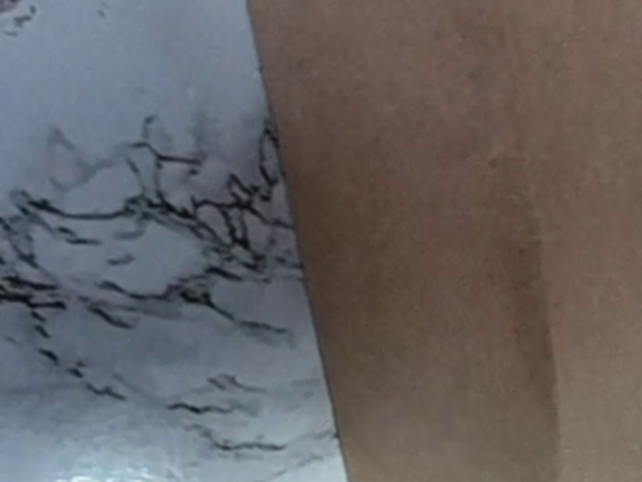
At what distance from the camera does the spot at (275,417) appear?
I'd estimate 141 millimetres.

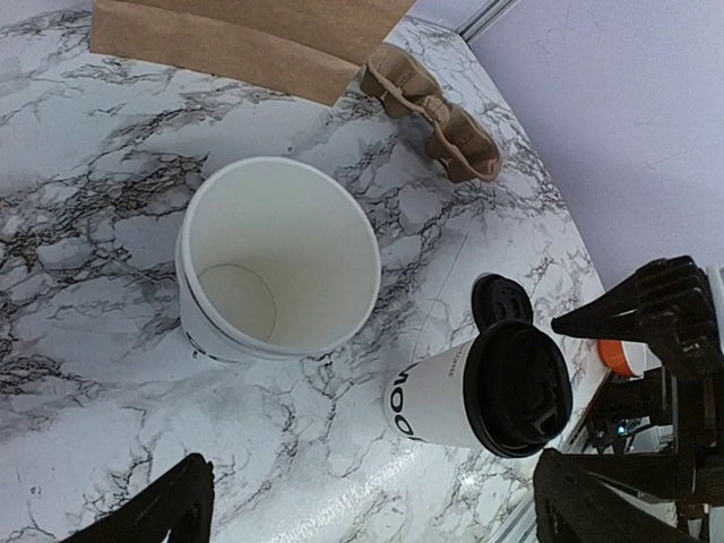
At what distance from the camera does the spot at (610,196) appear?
I'd estimate 615 millimetres.

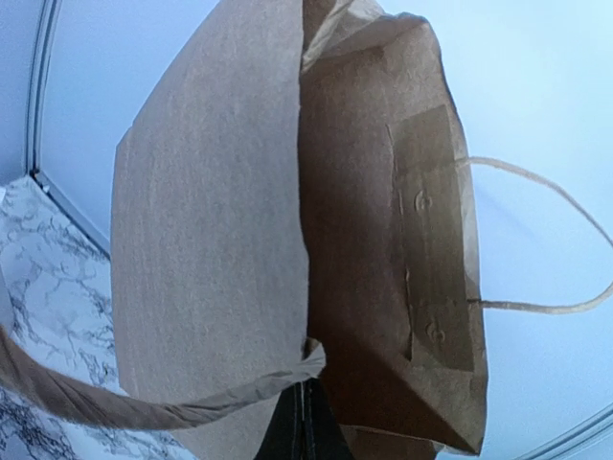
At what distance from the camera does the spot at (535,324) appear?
I'd estimate 332 millimetres.

